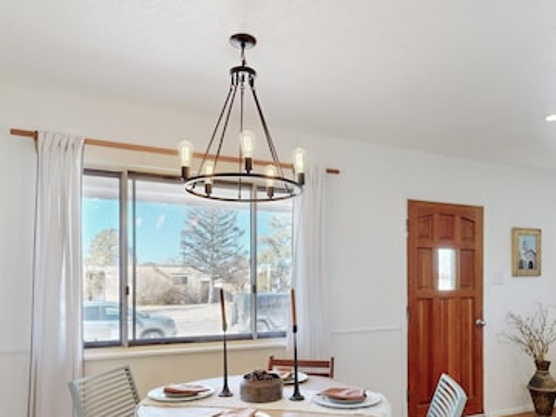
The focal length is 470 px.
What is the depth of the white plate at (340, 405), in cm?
220.7
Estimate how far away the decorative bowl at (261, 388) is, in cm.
227.5
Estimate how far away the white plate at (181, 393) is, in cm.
231.6
